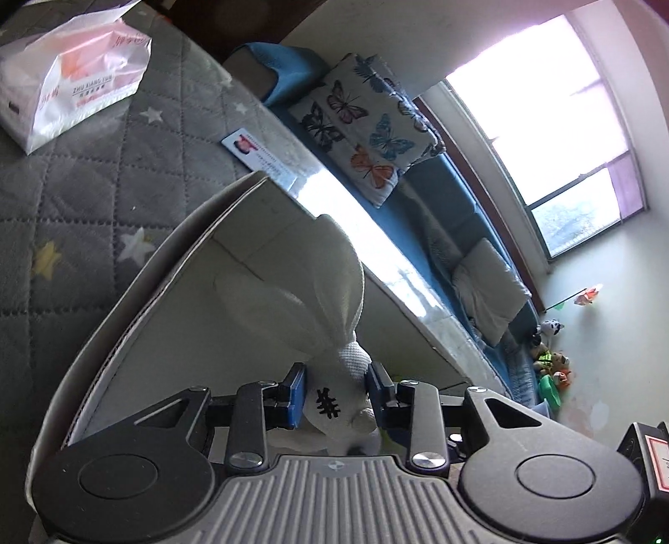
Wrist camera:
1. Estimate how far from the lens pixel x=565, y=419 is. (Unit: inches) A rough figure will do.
61
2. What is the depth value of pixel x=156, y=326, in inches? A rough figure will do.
6
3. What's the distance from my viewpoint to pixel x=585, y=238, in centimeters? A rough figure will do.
237
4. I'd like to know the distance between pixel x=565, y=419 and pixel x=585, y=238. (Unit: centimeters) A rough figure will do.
182
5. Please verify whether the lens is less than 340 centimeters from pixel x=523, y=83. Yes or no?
Yes.
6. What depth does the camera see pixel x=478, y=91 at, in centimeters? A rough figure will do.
197
